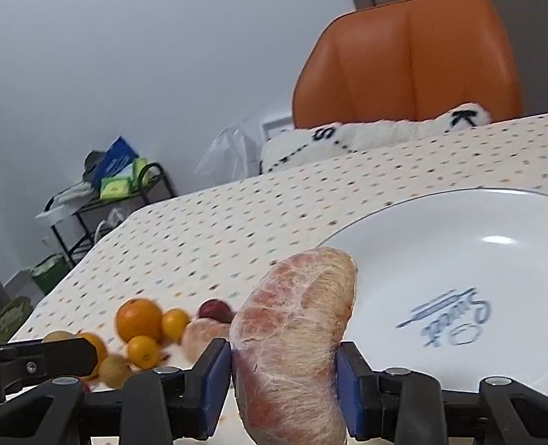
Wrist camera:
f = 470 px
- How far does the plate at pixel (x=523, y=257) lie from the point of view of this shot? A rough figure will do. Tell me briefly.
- Looks like 11 in.
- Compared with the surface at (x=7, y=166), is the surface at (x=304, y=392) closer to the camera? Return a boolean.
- True
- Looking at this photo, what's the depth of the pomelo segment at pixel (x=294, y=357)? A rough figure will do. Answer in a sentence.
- The pomelo segment at pixel (x=294, y=357) sits about 5 in away.
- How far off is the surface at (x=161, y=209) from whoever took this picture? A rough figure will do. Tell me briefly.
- 26 in from the camera.
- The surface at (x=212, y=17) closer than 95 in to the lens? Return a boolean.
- True
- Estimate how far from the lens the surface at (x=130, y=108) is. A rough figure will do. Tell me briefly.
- 78 in.
